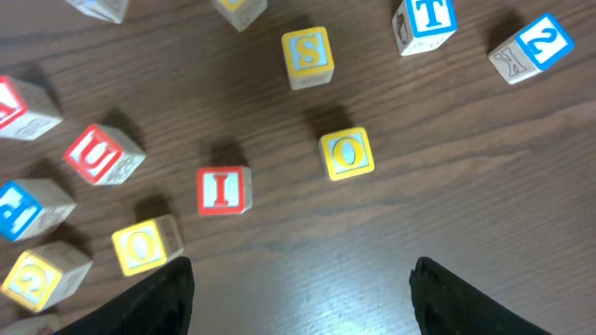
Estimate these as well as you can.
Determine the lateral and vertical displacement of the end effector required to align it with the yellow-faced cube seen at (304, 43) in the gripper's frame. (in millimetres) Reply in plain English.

4 mm right and 58 mm up in the end effector's frame.

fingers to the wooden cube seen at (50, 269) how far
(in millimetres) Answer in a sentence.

It measures 191 mm.

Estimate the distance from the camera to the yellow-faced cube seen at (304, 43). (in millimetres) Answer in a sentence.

I'd estimate 198 mm.

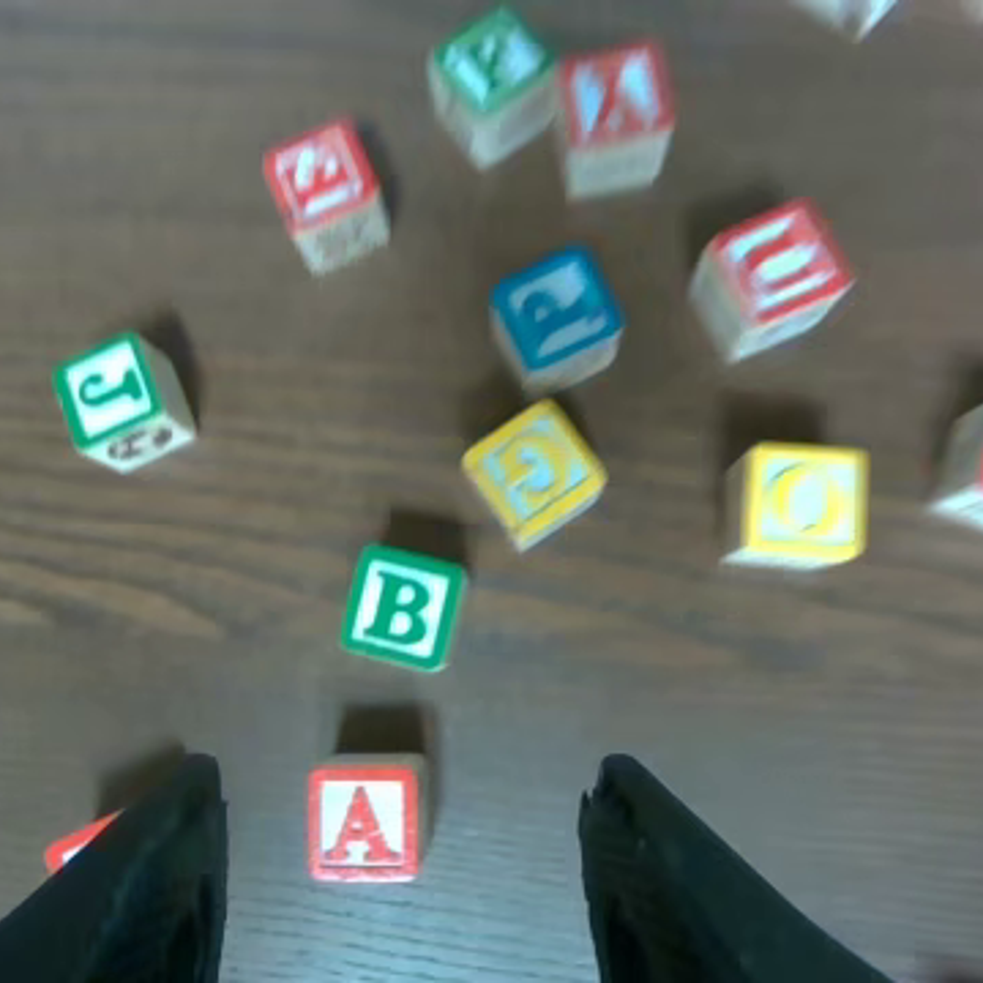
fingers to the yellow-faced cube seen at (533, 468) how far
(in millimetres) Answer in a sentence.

It measures 166 mm.

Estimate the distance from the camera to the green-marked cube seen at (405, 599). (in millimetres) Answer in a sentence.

I'd estimate 250 mm.

